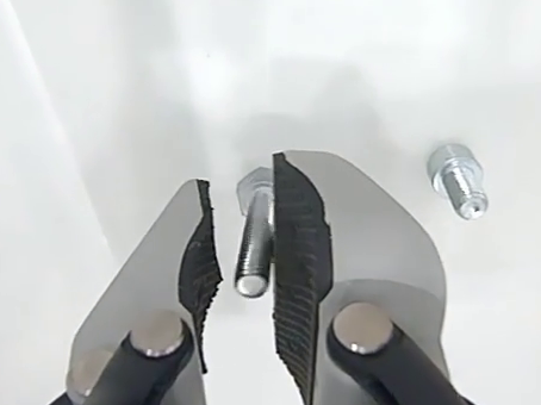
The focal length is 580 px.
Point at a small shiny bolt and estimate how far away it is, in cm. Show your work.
Location: (454, 174)
Opposite edges: (438, 147), (483, 215)
Apparent span = sqrt((483 - 438)**2 + (215 - 147)**2) = 82 px
Actual span ~ 2.1 cm
Depth = focal length * actual span / apparent span = 580 * 2.1 / 82 = 14.9 cm
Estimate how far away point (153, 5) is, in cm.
13.2
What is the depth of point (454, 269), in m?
0.17
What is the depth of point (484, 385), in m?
0.20
